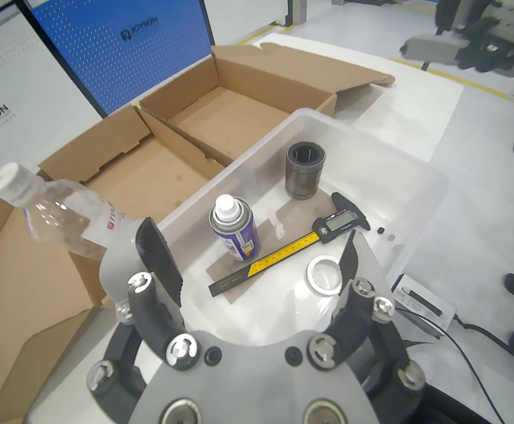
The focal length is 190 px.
Input: In the real world, how wide is the black cylinder?
(a) 7.3 cm (b) 4.9 cm (c) 10.9 cm (d) 16.4 cm
Output: b
Input: Length of the straight line joining the small white box located at [425, 305] and the black cylinder located at [304, 170]?
(a) 46.3 cm (b) 92.6 cm (c) 130.9 cm (d) 65.4 cm
Output: b
Input: Ranking the small white box and the blue spray can by distance from the camera, which comes out farther?
(a) the blue spray can (b) the small white box
Output: b
Input: Whats the length of the black cylinder
(a) 17.9 cm (b) 8.2 cm
Output: b
